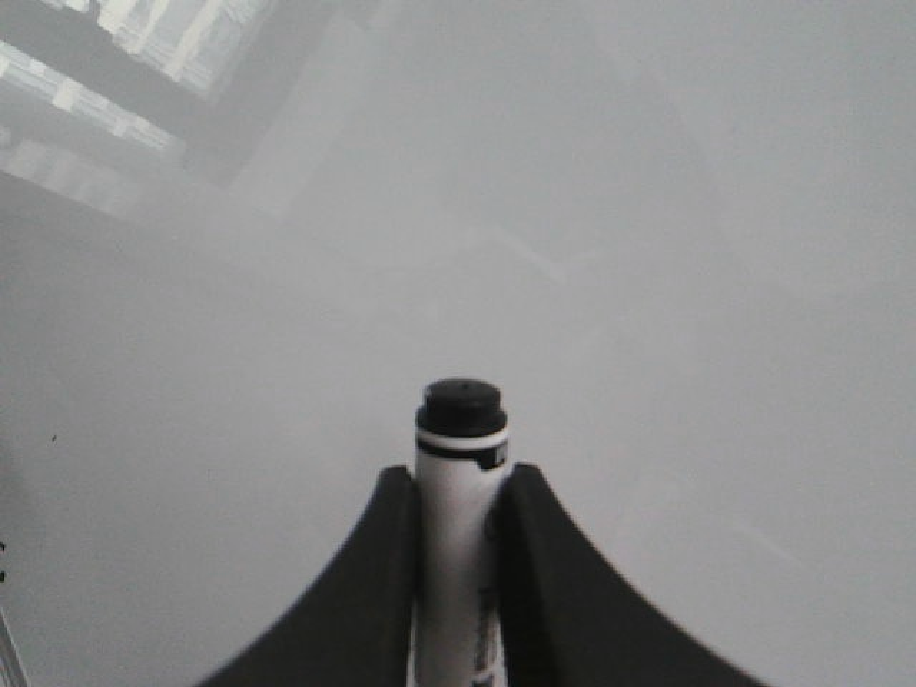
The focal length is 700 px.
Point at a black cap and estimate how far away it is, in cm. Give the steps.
Location: (460, 407)
Edges: (421, 407), (500, 407)
Apparent span = 500 - 421 = 79 px
Real span ≈ 1.3 cm
Depth = focal length · real span / apparent span = 700 · 1.3 / 79 = 11.5 cm
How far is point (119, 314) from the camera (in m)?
0.279
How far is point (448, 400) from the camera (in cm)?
11.0
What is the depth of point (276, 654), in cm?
6.7
